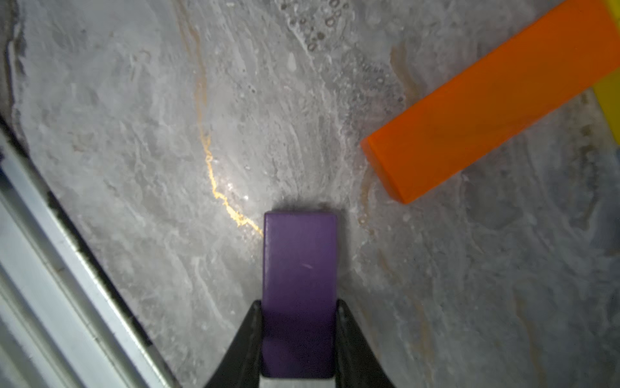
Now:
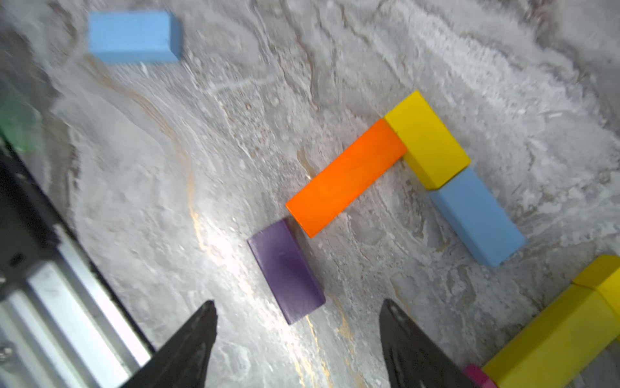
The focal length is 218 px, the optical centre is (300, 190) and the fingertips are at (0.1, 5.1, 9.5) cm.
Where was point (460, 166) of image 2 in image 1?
out of view
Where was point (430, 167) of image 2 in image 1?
out of view
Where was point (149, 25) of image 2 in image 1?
out of view
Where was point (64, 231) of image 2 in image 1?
[8, 141]
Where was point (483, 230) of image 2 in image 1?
out of view
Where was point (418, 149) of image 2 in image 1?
out of view
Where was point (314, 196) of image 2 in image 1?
[422, 130]
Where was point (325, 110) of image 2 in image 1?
out of view
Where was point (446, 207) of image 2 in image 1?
out of view
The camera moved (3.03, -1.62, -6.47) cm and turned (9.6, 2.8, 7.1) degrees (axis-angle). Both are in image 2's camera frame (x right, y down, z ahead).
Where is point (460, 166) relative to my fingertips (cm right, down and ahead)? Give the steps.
Same point in image 1: out of view, so can't triangulate
Depth ≈ 15.0 cm
Right of the camera ≈ 11.1 cm
Down from the camera ≈ -1.5 cm
From the fingertips = (right, down, depth) − fingertips = (11.1, -1.5, 15.0) − (0.1, 5.1, 9.5) = (11.0, -6.6, 5.5) cm
Between the fingers? no
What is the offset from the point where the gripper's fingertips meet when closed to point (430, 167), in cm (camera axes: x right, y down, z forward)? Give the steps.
Same point in image 1: out of view, so can't triangulate
Depth ≈ 15.1 cm
Right of the camera ≈ 9.1 cm
Down from the camera ≈ -1.4 cm
From the fingertips = (right, down, depth) − fingertips = (9.1, -1.4, 15.1) − (0.1, 5.1, 9.5) = (9.0, -6.5, 5.6) cm
Between the fingers? no
